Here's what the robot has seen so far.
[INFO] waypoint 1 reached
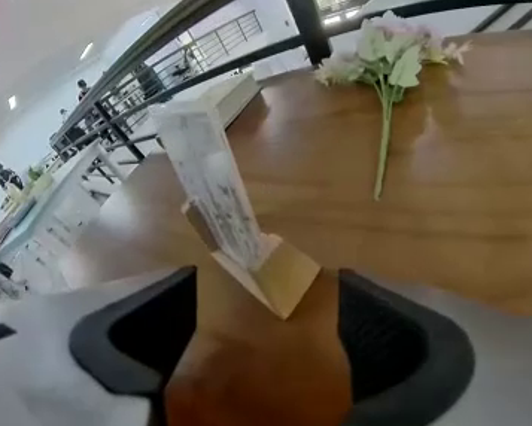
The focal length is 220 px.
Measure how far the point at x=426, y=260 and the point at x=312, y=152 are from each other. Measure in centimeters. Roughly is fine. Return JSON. {"answer_cm": 16}
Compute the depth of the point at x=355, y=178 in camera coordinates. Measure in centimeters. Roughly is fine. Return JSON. {"answer_cm": 20}
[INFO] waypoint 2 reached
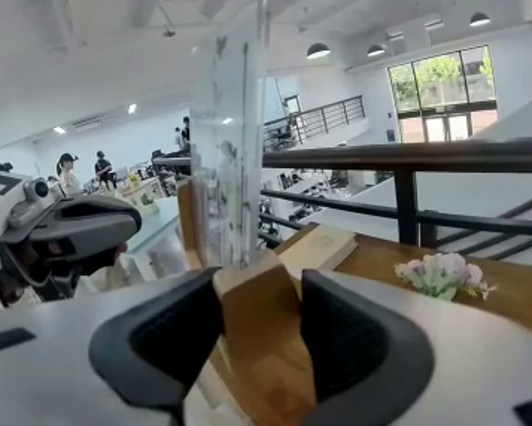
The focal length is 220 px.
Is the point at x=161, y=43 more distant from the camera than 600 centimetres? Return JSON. {"answer": false}
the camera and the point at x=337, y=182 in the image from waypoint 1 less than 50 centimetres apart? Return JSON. {"answer": true}
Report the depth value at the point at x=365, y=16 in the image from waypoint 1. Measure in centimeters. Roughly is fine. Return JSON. {"answer_cm": 34}
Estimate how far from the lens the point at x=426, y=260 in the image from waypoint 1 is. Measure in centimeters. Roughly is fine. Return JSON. {"answer_cm": 13}
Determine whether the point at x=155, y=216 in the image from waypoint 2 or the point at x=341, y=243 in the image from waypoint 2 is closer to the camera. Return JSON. {"answer": "point at x=341, y=243 in the image from waypoint 2"}
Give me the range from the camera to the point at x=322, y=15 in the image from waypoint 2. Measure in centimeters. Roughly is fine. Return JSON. {"answer_cm": 398}
